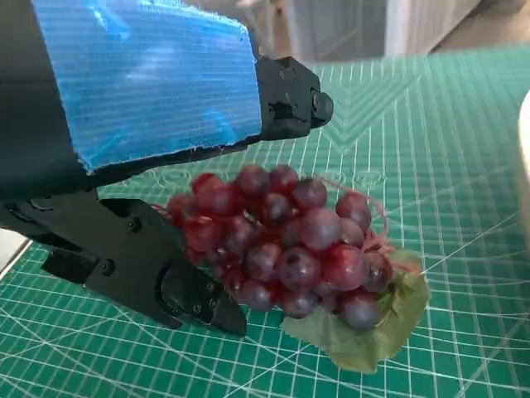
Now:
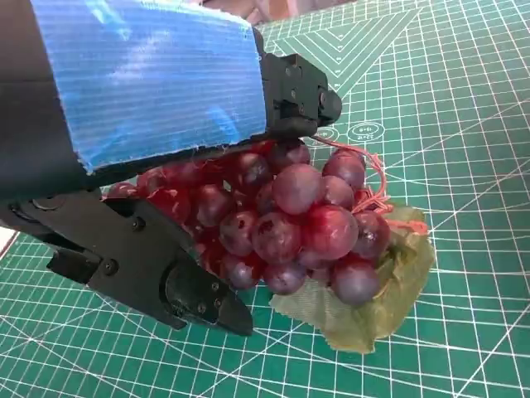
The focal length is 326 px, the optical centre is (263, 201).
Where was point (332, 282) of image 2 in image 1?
[339, 310]
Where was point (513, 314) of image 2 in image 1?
[490, 349]
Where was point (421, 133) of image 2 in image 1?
[417, 185]
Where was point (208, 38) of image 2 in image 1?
moved
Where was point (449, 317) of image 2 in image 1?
[436, 349]
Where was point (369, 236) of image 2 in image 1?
[375, 273]
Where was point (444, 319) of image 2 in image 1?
[432, 350]
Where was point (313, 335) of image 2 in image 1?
[318, 356]
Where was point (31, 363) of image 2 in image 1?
[45, 365]
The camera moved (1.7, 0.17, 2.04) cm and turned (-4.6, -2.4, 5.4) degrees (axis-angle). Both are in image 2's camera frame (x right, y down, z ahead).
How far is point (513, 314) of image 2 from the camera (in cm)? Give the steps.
Same point in image 1: (490, 349)
Lens distortion: small
Without the rotation = (490, 349) rotated by (4.6, 2.4, -5.4) degrees = (515, 300)
Parallax in y = 300 - 314 = -14 px
Pixels from centre = 300 - 201 = 99 px
Depth = (focal length × move down - pixels from centre × move ahead) / parallax = (326 × 0.17 - 99 × 2.04) / (-14) = (55.42 - 201.96) / (-14) = -146.54 / (-14) = 10.5 cm
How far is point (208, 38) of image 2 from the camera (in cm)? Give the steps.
Same point in image 1: it moved, so can't triangulate
Depth by eye ≈ 6.8 cm
